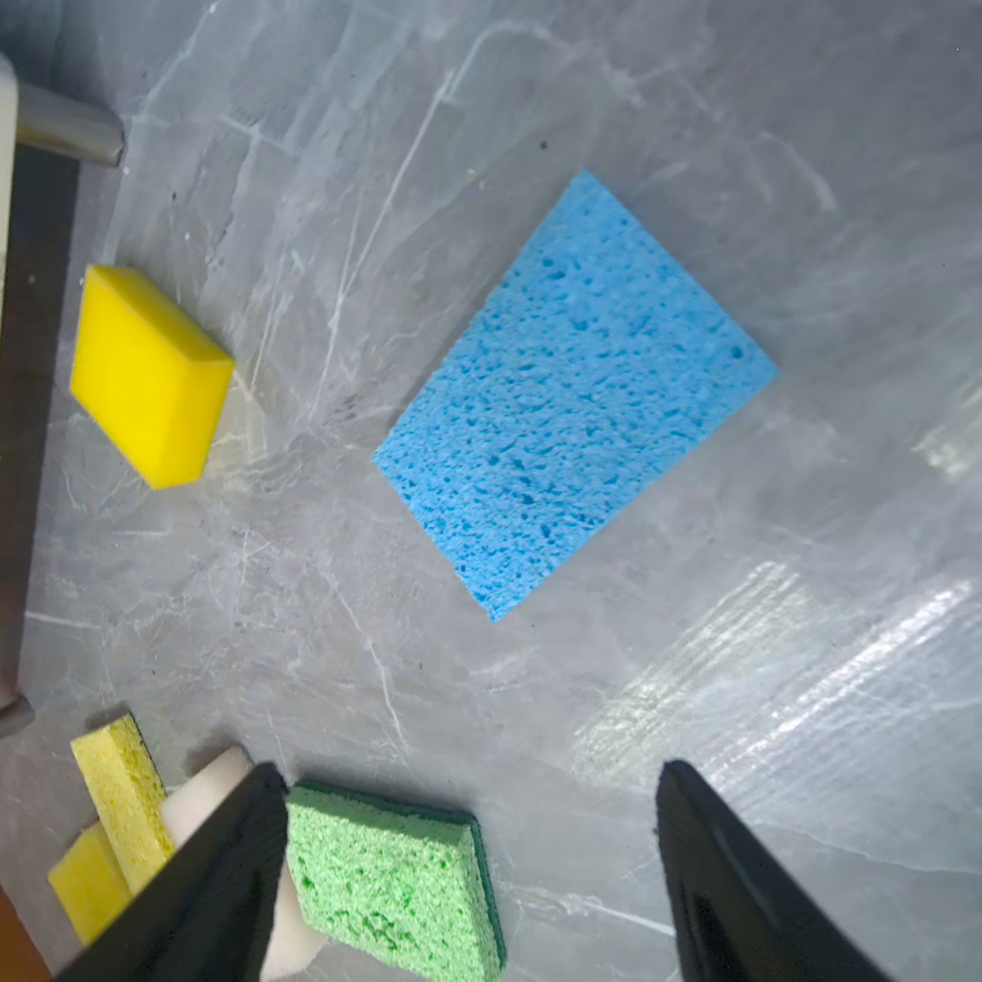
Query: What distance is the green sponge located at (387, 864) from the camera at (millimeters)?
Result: 251mm.
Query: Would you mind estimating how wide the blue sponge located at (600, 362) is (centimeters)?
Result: 7.5cm.
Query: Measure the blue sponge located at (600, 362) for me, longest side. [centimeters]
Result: 12.0cm.
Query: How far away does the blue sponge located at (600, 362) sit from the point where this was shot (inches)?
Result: 6.6in.
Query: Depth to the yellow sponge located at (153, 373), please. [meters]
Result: 0.255m.
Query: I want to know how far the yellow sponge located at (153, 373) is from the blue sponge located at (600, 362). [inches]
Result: 8.1in.
